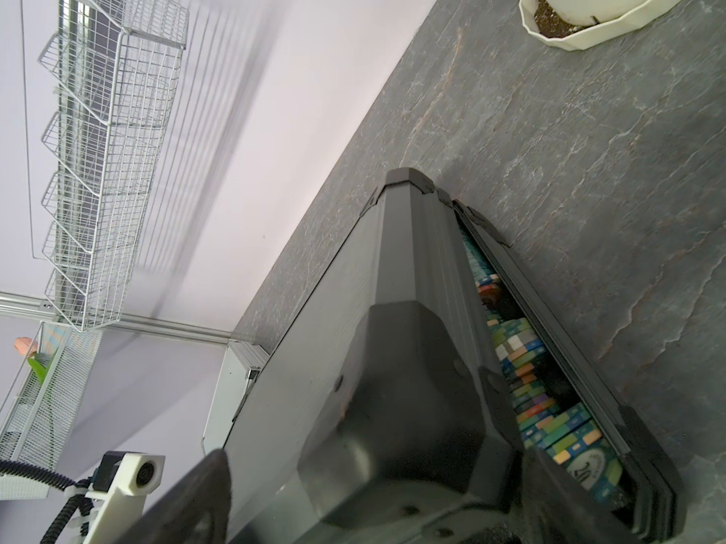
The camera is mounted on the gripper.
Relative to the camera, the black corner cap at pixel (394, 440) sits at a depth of 8.2 centimeters.
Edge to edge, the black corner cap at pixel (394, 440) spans 4.2 centimeters.
